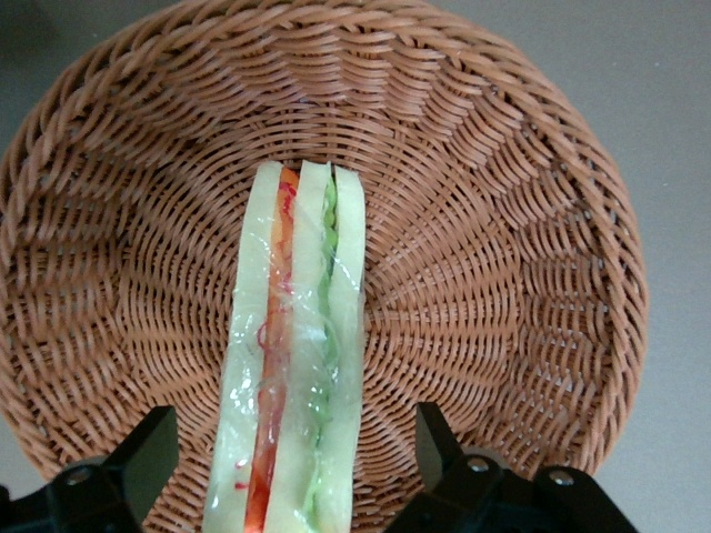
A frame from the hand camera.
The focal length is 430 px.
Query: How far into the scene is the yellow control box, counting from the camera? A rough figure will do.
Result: The camera can't see the yellow control box from here.
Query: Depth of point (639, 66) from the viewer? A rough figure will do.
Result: About 8 inches from the camera.
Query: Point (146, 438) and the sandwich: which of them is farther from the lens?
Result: I'd go with the sandwich.
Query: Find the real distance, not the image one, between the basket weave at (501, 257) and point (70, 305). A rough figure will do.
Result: ~9 inches
